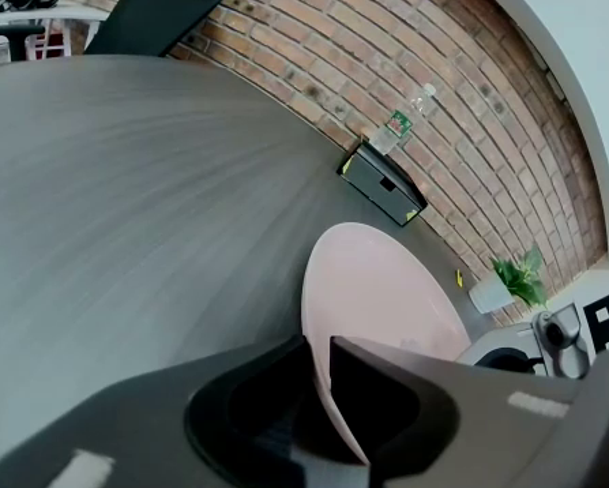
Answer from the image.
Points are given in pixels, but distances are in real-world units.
<question>Estimate the distance that separates the spot at 446,250 and the spot at 488,175.</question>
<answer>Roughly 0.300 metres</answer>
<question>How far does the camera sit from the spot at 420,135?</question>
<answer>Roughly 0.529 metres</answer>
<question>Distance between the spot at 356,217 and the spot at 327,224 please</question>
<answer>Roughly 0.089 metres</answer>
<question>Please compute the straight-line distance between the spot at 281,218 and the spot at 248,310.</question>
<answer>Roughly 0.106 metres</answer>
<question>Checking: how far is the spot at 327,224 from my camera right now?</question>
<answer>Roughly 0.256 metres</answer>
<question>Of the spot at 248,310 and the spot at 446,250, which has the smaller depth?</question>
<answer>The spot at 248,310</answer>
<question>Compute the depth of the spot at 281,218 in camera coordinates.</question>
<answer>Roughly 0.208 metres</answer>
